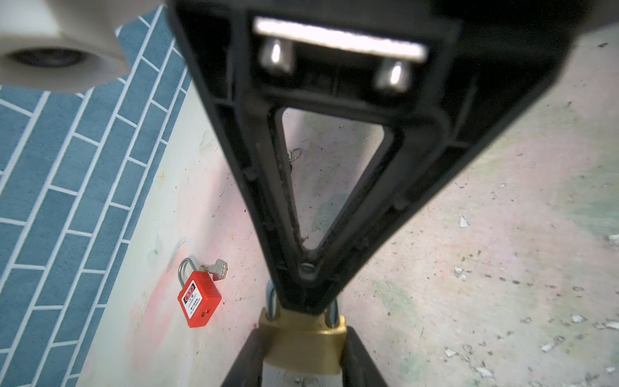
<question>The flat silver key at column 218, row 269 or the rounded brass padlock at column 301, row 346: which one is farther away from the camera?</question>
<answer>the flat silver key</answer>
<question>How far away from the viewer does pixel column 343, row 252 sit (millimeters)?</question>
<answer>62 mm</answer>
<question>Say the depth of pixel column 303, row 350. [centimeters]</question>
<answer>8.7 cm</answer>
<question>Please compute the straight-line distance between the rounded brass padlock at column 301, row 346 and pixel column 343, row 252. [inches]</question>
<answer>1.9 in</answer>
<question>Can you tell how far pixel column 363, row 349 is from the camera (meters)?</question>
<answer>0.077 m</answer>
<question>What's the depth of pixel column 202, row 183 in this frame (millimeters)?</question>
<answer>346 mm</answer>
